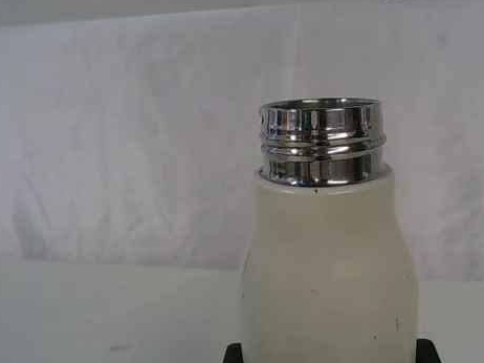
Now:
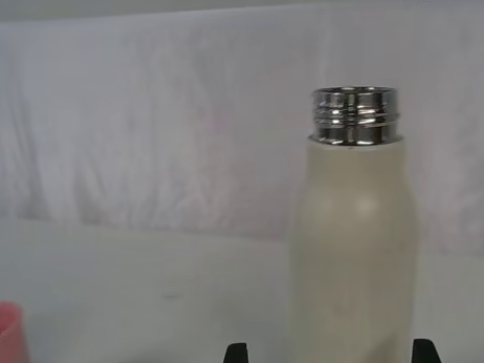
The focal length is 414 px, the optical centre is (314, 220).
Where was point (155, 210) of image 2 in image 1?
[108, 239]
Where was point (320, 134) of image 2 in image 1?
[272, 170]
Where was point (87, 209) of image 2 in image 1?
[30, 240]
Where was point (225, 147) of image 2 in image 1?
[184, 167]
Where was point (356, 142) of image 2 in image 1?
[325, 181]
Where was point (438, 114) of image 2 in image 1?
[419, 125]
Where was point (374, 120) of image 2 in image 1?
[350, 147]
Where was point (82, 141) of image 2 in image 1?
[20, 163]
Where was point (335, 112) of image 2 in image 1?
[292, 138]
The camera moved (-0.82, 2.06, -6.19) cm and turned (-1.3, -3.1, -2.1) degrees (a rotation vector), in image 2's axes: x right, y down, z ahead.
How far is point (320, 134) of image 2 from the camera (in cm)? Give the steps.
Same point in image 1: (272, 170)
Lens distortion: small
With the camera's turn undone = (272, 170) rotated by (1.3, 3.1, 2.1) degrees = (296, 160)
Disparity in y = 160 − 134 = 26 px
Pixels from centre = 160 − 220 = -60 px
Depth = (focal length × move down − pixels from centre × move ahead) / disparity = (414 × 2.06 − (-60) × (-6.19)) / 26 = (852.84 − 371.4) / 26 = 481.44 / 26 = 18.5 cm
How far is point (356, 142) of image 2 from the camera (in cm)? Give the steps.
Same point in image 1: (325, 181)
Lens distortion: small
With the camera's turn undone = (325, 181) rotated by (1.3, 3.1, 2.1) degrees = (349, 172)
Disparity in y = 172 − 142 = 30 px
Pixels from centre = 172 − 220 = -48 px
Depth = (focal length × move down − pixels from centre × move ahead) / disparity = (414 × 2.06 − (-48) × (-6.19)) / 30 = (852.84 − 297.12) / 30 = 555.72 / 30 = 18.5 cm
